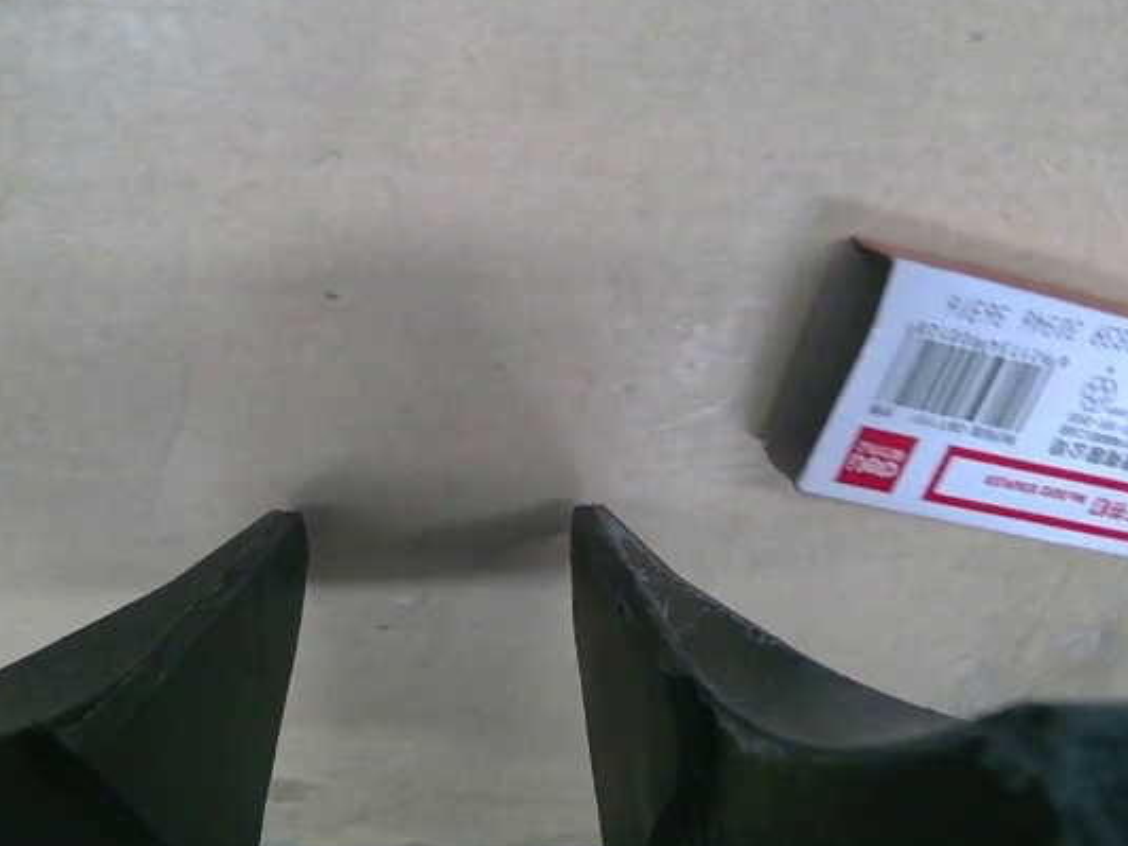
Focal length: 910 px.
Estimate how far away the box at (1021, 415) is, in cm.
14.3
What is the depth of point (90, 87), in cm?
12.6
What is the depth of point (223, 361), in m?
0.142
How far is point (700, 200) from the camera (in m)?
0.137
